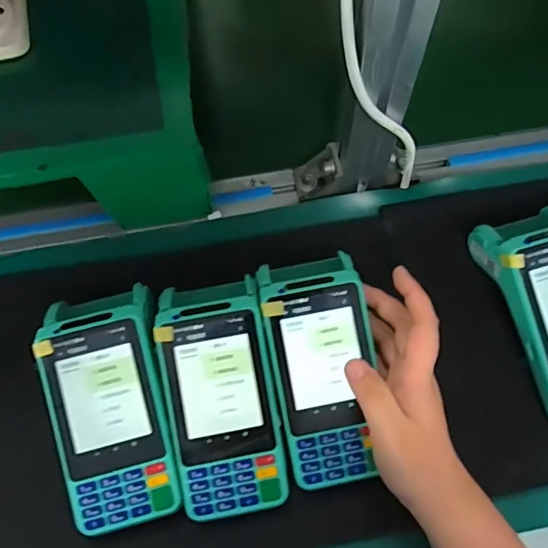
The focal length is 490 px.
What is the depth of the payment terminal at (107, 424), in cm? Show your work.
Edge pixels: (86, 303), (141, 524)
Physical span ≈ 16.9 cm
Span in the image = √((141 − 86)² + (524 − 303)²) = 228 px
Distance from the camera = focal length × physical span ÷ span in the image = 490 × 16.9 ÷ 228 = 36.3 cm
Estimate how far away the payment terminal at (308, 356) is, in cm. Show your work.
Edge pixels: (305, 263), (347, 482)
Physical span ≈ 16.7 cm
Span in the image = √((347 − 305)² + (482 − 263)²) = 223 px
Distance from the camera = focal length × physical span ÷ span in the image = 490 × 16.7 ÷ 223 = 36.7 cm
